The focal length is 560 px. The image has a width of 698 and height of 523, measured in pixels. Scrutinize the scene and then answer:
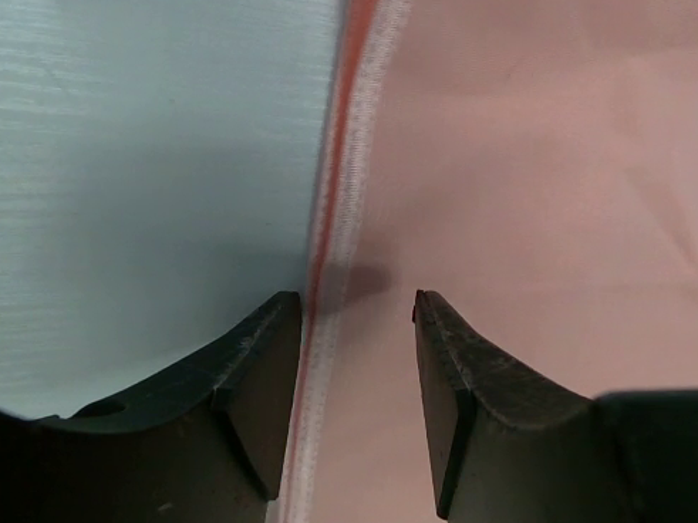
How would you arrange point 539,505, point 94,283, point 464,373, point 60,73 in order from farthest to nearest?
1. point 94,283
2. point 60,73
3. point 464,373
4. point 539,505

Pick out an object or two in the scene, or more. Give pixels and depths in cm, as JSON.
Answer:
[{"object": "hem", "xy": [346, 196], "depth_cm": 14.3}]

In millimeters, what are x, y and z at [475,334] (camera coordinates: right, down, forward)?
(25, 14, 107)

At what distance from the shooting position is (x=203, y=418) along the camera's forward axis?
74 millimetres

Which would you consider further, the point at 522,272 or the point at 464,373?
the point at 522,272

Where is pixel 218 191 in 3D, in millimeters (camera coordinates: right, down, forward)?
(-31, -17, 132)

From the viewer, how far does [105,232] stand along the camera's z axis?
0.13 metres

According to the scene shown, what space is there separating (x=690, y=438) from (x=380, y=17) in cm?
11.7

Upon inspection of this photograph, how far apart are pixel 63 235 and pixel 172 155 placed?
0.03 metres

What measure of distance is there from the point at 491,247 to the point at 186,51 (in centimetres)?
9.9

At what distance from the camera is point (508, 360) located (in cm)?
9.4

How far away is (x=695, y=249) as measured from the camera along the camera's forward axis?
19.1 cm

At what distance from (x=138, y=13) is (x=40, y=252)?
0.187 feet

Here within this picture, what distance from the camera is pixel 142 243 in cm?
13.3

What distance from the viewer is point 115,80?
0.12 metres

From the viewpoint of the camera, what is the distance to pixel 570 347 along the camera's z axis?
0.19 m

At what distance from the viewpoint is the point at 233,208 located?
0.14m

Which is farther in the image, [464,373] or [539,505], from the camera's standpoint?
[464,373]
